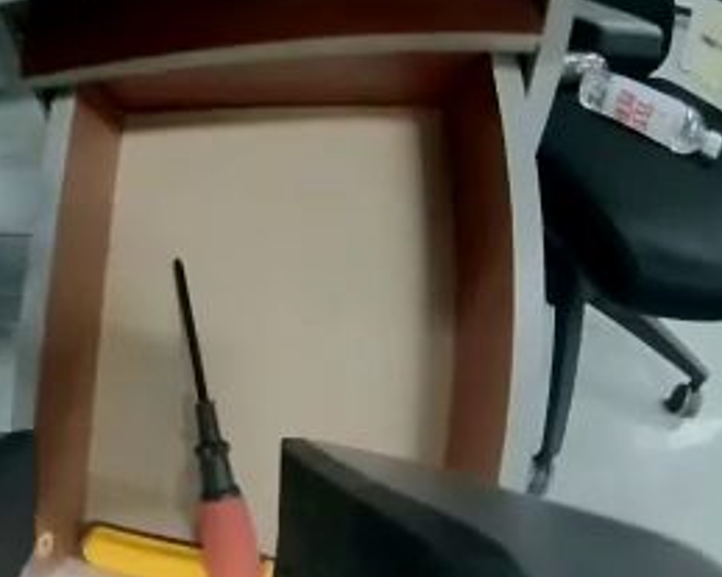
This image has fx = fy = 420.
**Distance of the spot seen at <207, 427> from the lens? Reply in plain English.**
That's 0.178 m.

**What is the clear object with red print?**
A plastic bottle.

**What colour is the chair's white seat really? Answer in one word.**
Black

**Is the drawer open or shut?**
The drawer is open.

**i need the depth for the drawer seen at <73, 341>
Reply in plain English.**
0.159 m or so.

**how about the point at <291, 171>, is it farther than 0.09 m from the camera
Yes or no?**
yes

